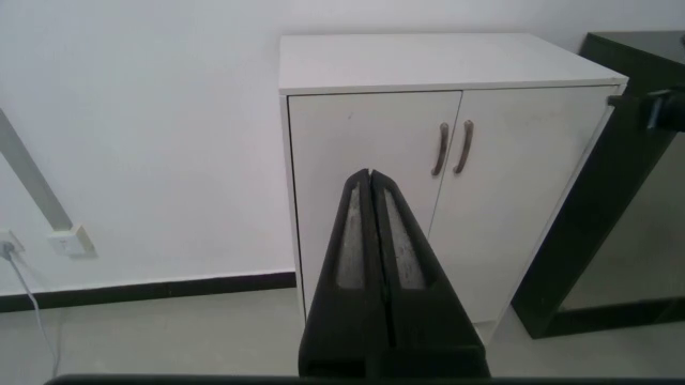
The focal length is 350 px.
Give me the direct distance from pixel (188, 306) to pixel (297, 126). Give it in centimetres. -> 78.8
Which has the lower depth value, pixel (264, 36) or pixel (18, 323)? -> pixel (264, 36)
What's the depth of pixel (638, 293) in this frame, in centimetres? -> 89.4
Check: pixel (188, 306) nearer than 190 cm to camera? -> Yes
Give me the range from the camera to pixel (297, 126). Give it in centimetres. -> 45.8
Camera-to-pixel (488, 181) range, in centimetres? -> 57.4
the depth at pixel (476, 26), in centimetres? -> 68.0
